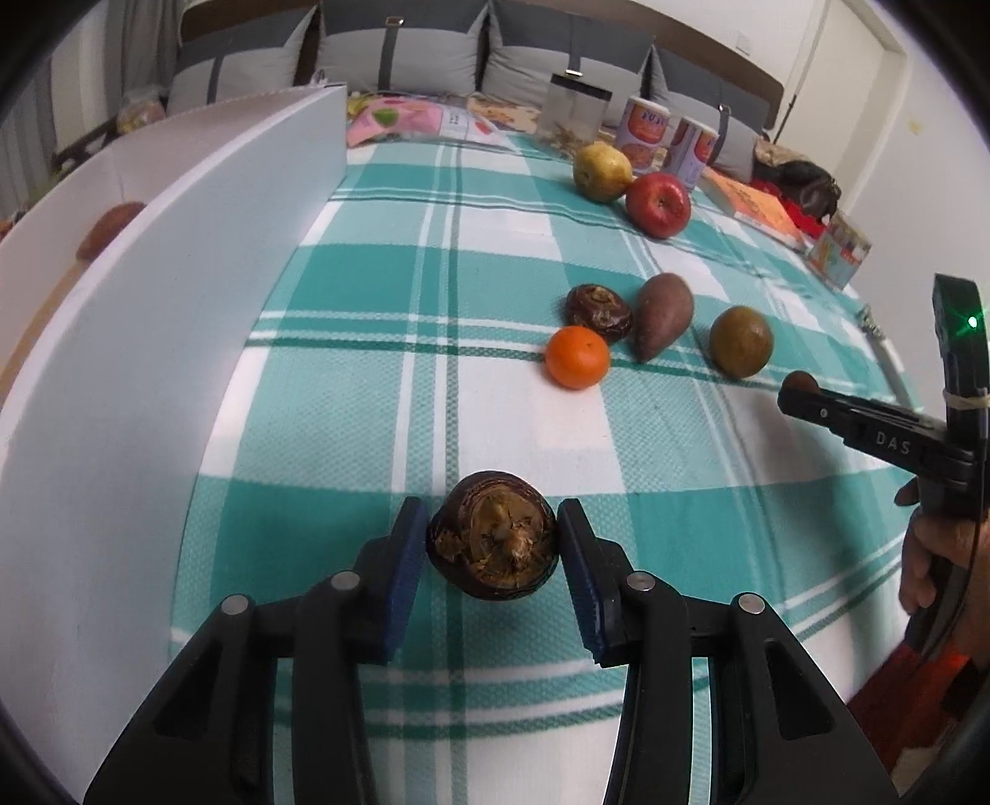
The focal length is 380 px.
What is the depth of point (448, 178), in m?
0.329
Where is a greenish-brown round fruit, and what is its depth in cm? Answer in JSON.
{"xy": [741, 341], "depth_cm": 20.7}
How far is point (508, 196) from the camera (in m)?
0.320
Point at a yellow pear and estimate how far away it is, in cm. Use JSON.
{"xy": [600, 171], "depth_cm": 31.0}
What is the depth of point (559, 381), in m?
0.194
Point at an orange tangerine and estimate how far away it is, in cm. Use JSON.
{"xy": [576, 356], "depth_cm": 18.3}
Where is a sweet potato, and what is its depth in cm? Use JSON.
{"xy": [661, 314], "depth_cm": 20.9}
